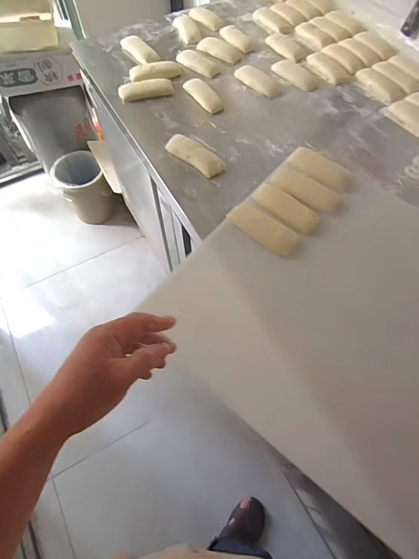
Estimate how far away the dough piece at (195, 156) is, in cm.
68.3
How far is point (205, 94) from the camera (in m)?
0.754
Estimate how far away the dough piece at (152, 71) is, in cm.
82.0
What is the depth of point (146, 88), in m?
0.773
